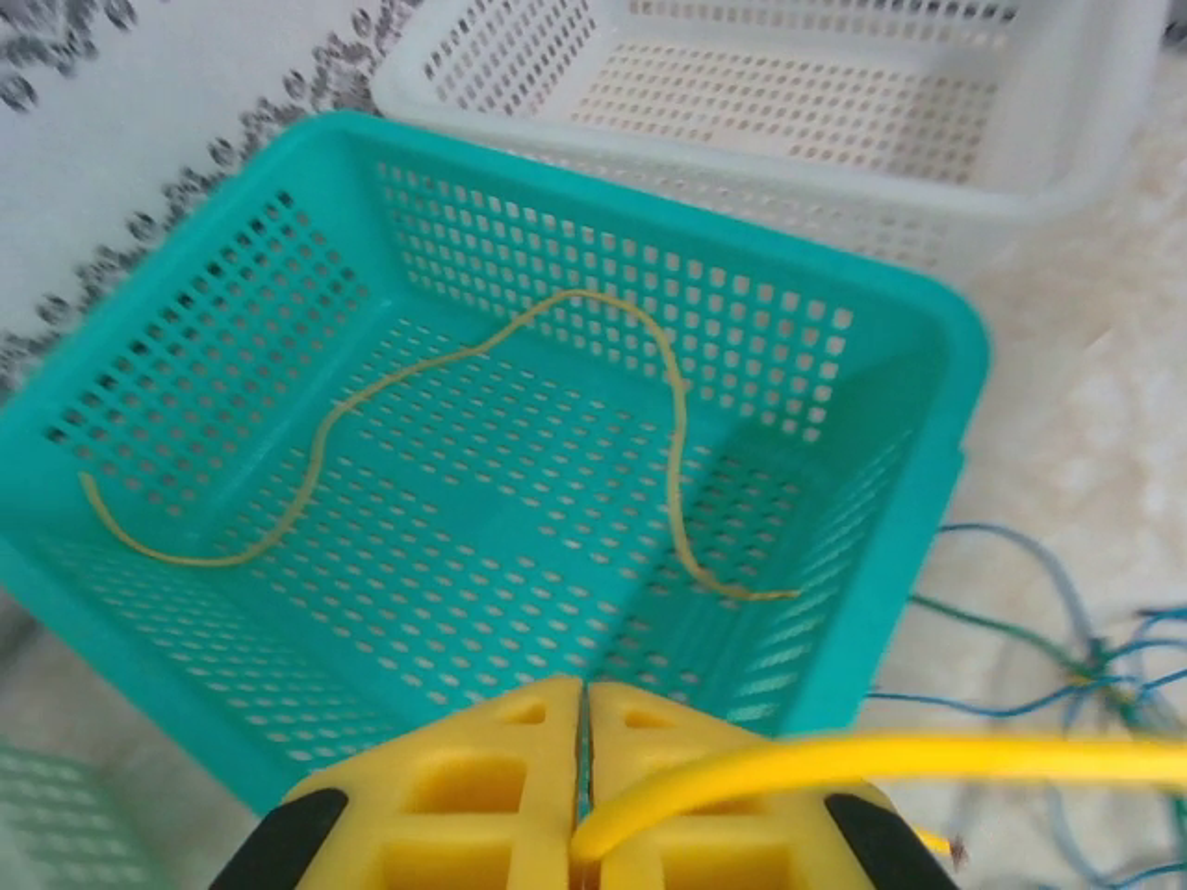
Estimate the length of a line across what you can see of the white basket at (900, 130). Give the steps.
Real size ~ 26.9 cm
Opposite edges: (475, 139), (1126, 139)
Size in pixels = 1126 - 475 = 651 px
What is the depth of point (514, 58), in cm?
45.6
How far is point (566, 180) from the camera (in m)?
0.316
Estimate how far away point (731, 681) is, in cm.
30.1
